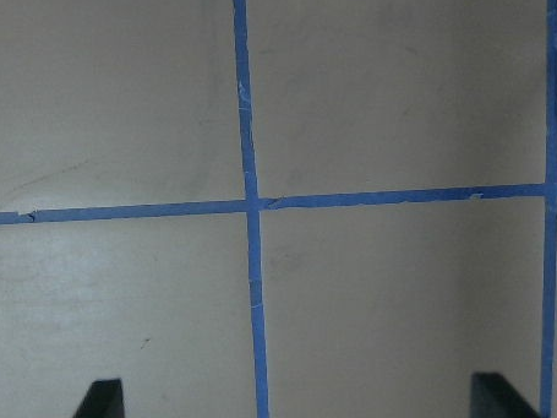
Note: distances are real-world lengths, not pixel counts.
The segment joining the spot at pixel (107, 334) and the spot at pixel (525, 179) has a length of 36.3 cm.
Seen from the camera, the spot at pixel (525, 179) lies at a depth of 46.0 cm.
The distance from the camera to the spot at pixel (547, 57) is 44.2 cm.
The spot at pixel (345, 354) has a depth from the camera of 48.5 cm.
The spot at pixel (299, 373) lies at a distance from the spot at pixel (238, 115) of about 22.1 cm.
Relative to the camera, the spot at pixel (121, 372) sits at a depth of 48.3 cm.
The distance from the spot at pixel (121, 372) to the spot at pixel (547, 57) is 42.6 cm.
